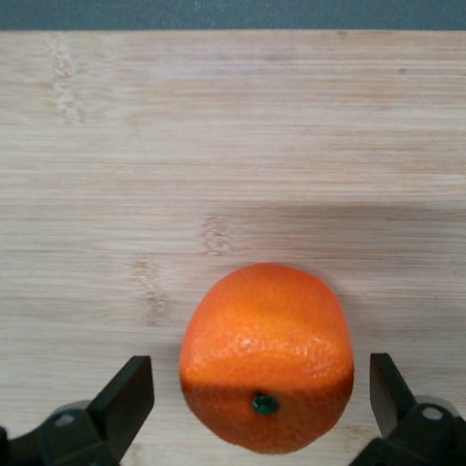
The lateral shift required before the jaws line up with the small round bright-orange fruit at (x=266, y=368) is 4 mm right.
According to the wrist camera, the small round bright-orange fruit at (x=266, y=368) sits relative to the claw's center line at 23 mm up.
